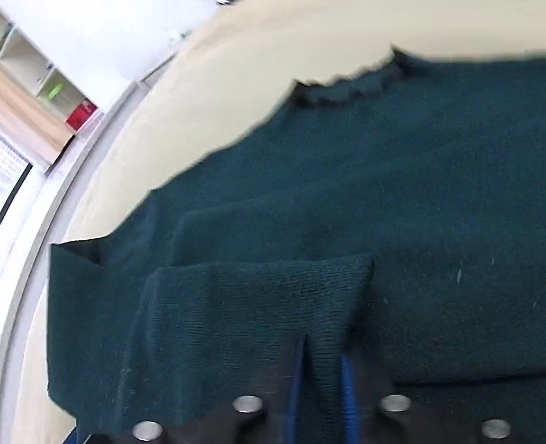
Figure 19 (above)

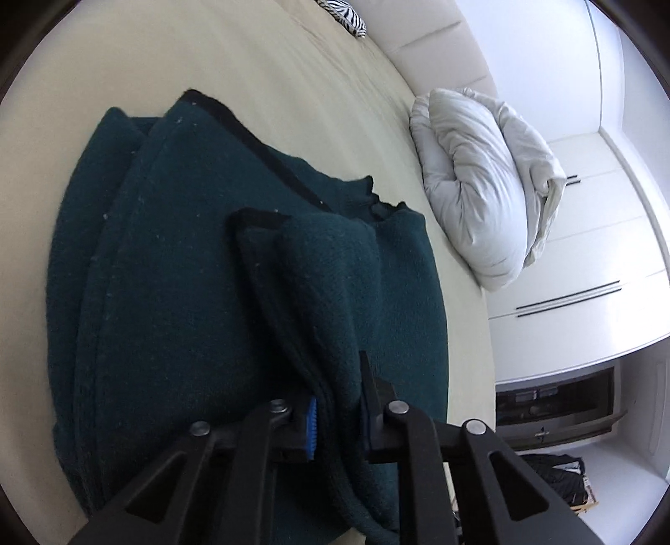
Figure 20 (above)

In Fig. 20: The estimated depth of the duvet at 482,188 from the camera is 474 mm.
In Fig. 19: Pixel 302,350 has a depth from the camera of 103 mm.
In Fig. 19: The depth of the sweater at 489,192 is 125 mm.
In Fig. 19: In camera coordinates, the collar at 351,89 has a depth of 225 mm.
